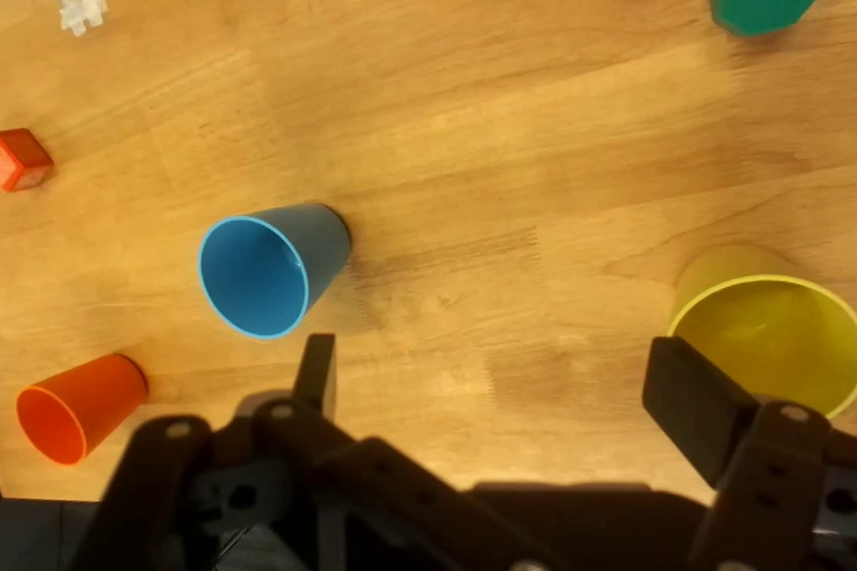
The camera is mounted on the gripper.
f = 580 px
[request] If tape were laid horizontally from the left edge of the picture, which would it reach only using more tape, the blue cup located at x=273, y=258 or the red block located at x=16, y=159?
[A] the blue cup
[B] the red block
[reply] A
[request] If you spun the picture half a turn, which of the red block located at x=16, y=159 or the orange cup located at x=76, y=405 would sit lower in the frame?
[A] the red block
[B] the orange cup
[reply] A
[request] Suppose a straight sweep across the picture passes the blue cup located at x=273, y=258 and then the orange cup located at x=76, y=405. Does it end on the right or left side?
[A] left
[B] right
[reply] A
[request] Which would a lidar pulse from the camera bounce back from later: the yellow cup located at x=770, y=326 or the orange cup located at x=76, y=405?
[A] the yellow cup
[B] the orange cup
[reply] B
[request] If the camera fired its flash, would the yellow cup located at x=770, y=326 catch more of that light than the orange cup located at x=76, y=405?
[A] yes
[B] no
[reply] A
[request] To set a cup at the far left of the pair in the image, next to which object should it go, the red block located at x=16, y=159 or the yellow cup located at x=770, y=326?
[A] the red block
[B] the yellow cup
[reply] A
